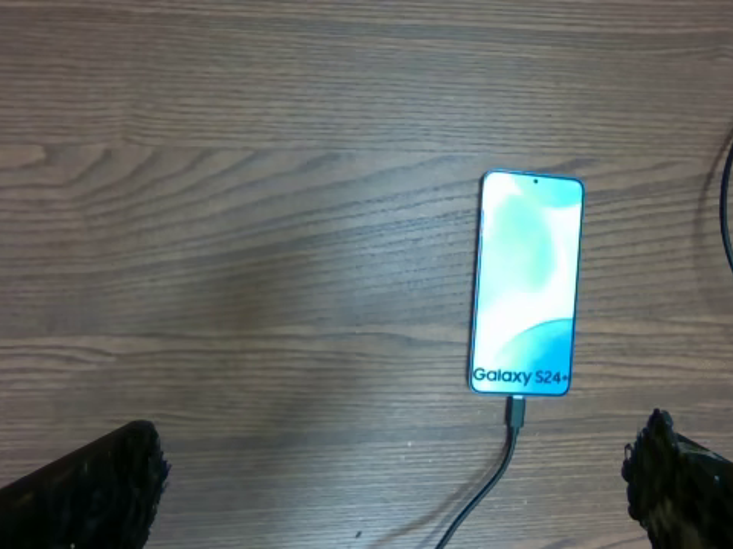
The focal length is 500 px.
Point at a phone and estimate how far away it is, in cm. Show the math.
Location: (532, 203)
Edges: (518, 393), (534, 174)
Size in pixels = sqrt((534 - 518)^2 + (393 - 174)^2) = 220 px
Actual size: about 15.6 cm
Depth = focal length * actual size / size in pixels = 500 * 15.6 / 220 = 35.5 cm
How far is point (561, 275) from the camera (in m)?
0.356
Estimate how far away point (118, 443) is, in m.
0.083
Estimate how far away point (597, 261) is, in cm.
36.9
